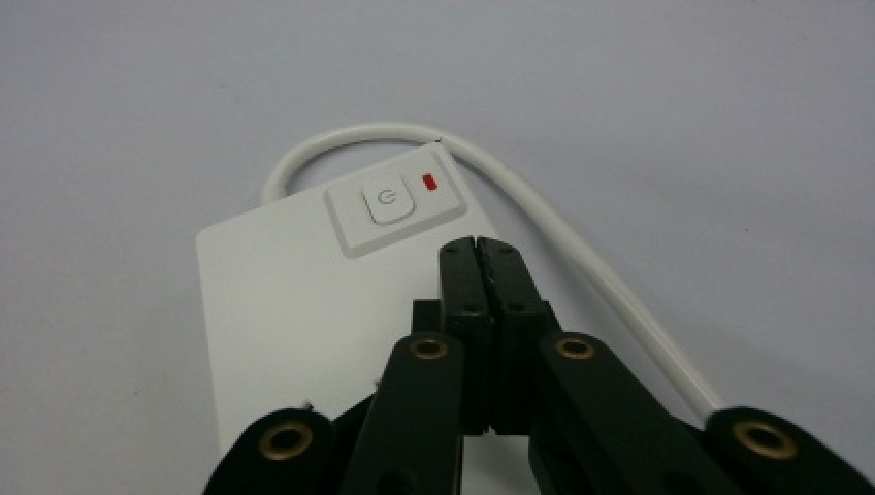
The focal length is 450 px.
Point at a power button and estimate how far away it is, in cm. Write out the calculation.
Position in the image: (384, 190)
Endpoints: (367, 206), (407, 190)
Size in the image = √((407 − 367)² + (206 − 190)²) = 43 px
Actual size ≈ 1.3 cm
Depth = focal length × actual size / size in the image = 450 × 1.3 / 43 = 13.6 cm
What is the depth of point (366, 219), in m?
0.13
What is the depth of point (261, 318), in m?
0.12
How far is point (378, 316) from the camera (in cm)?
11.6
